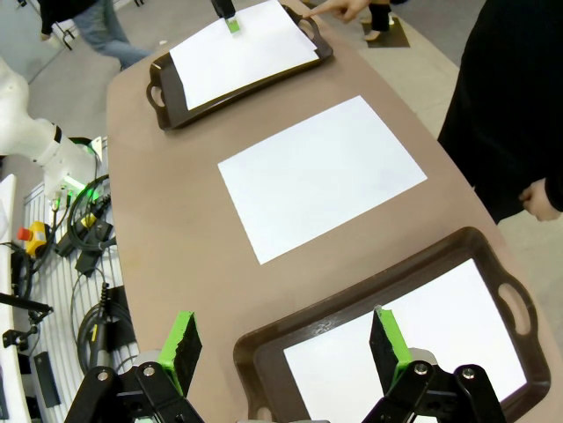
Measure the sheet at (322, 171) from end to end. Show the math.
True span ≈ 29.5 cm
Opposite edges: (238, 214), (394, 136)
Span in pixels = √((394 − 238)² + (214 − 136)²) = 174 px
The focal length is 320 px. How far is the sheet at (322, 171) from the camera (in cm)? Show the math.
Distance = focal length × true span ÷ span in pixels = 320 × 29.5 ÷ 174 = 54.3 cm
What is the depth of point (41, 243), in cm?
71.8
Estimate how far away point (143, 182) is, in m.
0.581
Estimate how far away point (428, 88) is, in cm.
159.7
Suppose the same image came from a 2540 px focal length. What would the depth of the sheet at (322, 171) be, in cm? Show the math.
Distance = focal length × true span ÷ span in pixels = 2540 × 29.5 ÷ 174 = 430.6 cm
